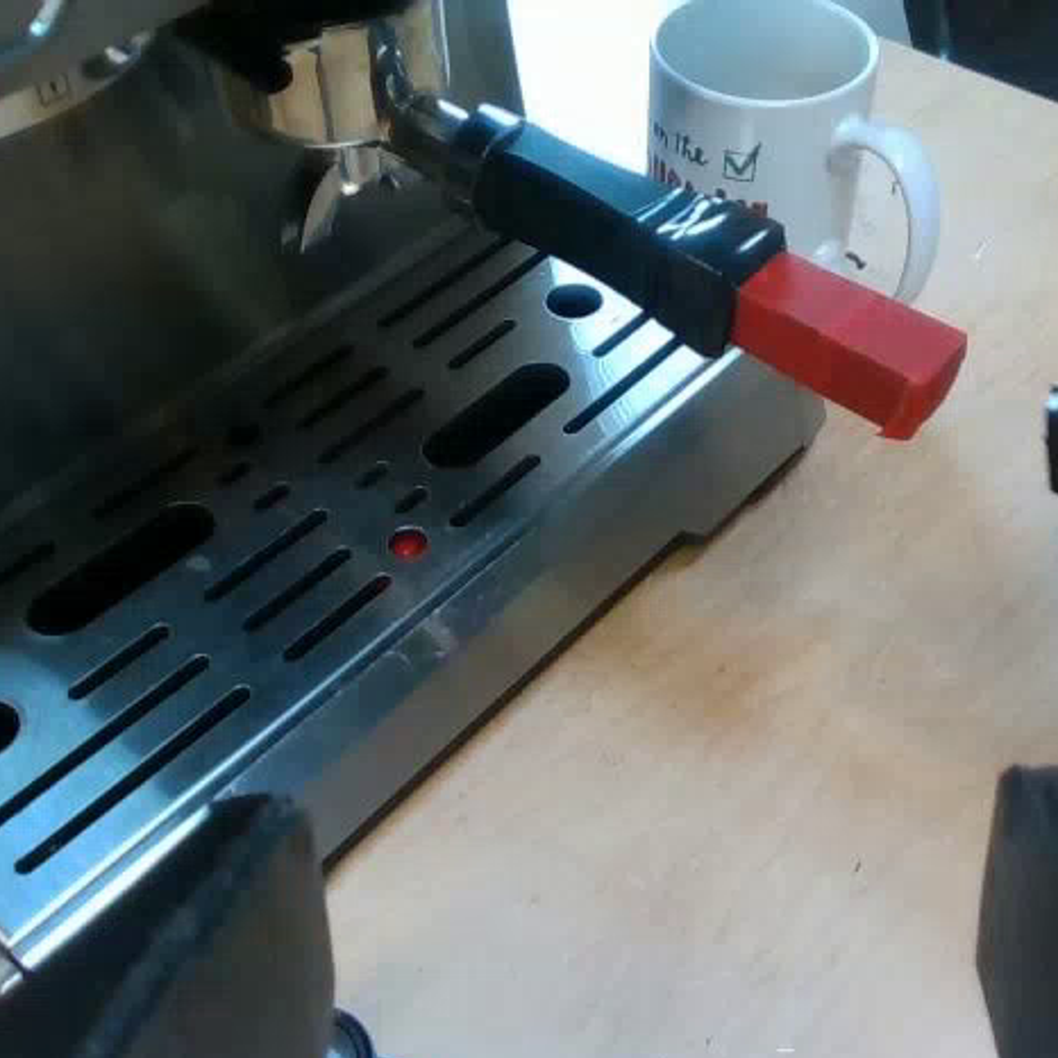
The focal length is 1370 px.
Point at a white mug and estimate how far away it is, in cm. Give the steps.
Location: (739, 103)
Edges: (652, 45), (936, 187)
Apparent size = √((936 - 652)² + (187 - 45)²) = 318 px
True size ≈ 11.5 cm
Depth = focal length × true size / apparent size = 1370 × 11.5 / 318 = 49.5 cm
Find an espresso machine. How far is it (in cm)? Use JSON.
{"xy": [269, 455], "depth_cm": 40.3}
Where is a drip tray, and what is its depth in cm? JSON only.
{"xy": [284, 600], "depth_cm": 37.0}
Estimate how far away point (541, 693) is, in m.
0.417
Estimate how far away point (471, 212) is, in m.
0.331
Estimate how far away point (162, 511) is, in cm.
38.9
